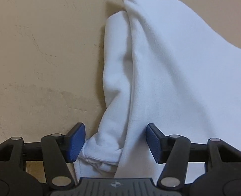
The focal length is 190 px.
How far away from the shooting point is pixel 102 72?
191 mm

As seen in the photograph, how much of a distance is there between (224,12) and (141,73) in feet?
1.185

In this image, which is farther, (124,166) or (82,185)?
(124,166)

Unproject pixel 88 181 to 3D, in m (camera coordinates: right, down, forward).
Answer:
(-0.012, 0.032, 0.065)

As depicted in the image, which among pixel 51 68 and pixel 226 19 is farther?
pixel 226 19

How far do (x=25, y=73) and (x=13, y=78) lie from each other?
12 mm

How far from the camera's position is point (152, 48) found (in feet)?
0.567

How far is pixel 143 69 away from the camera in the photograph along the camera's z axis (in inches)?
6.38

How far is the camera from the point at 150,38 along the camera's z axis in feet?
0.566

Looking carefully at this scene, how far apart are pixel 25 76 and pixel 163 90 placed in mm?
132

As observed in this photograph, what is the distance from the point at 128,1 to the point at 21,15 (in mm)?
119

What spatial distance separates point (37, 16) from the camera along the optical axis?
0.583 feet

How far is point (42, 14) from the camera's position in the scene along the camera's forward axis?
0.180 metres

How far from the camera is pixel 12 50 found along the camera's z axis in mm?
159

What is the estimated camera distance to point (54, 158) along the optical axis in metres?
0.080

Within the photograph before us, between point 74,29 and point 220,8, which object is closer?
point 74,29

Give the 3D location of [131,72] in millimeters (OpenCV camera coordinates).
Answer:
(9, -22, 163)
